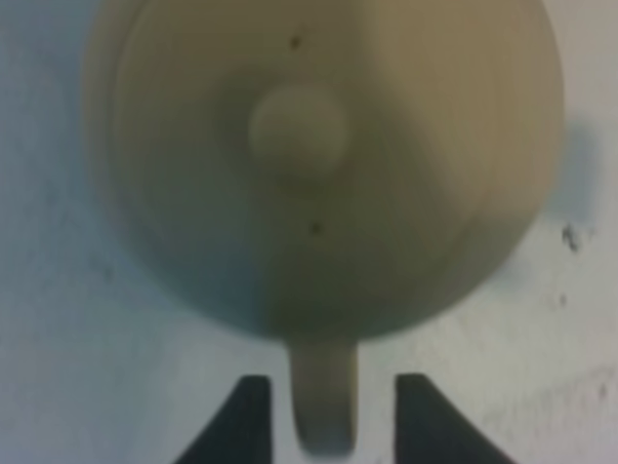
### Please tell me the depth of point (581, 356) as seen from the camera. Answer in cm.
Around 18cm.

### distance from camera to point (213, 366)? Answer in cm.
Roughly 18cm.

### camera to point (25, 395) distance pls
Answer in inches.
Roughly 7in from the viewpoint.

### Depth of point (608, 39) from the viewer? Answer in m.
Roughly 0.16m.

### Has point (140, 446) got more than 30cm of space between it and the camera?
no

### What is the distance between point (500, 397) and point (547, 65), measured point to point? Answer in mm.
The distance is about 93mm.

